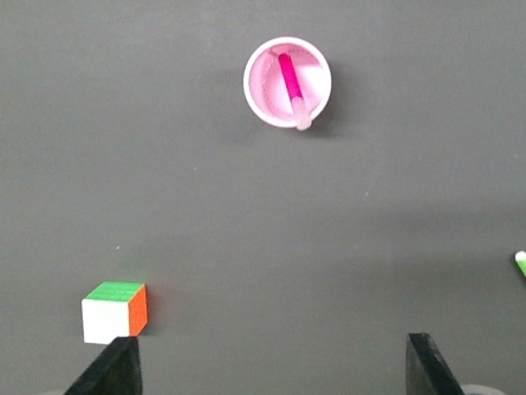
(1) Wrist camera view: which way, up or down, to aim the gripper at the marker @ x=291, y=90?
Solution: up
(2) The marker @ x=291, y=90: still ahead of the fingertips after they advance 500 mm in the direction they face? Yes or no?
Solution: no
